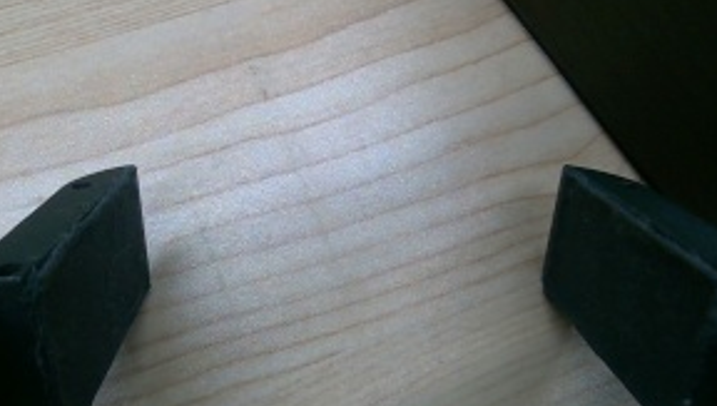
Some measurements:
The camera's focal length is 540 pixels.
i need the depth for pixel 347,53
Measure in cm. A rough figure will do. Depth: 13cm.
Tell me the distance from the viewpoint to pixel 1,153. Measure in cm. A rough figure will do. 11cm.
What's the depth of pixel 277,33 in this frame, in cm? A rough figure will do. I'd estimate 13cm.
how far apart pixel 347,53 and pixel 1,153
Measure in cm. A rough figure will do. Best guess: 8cm.
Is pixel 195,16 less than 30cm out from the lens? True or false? true
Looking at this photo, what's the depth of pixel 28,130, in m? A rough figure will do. 0.11m, roughly.
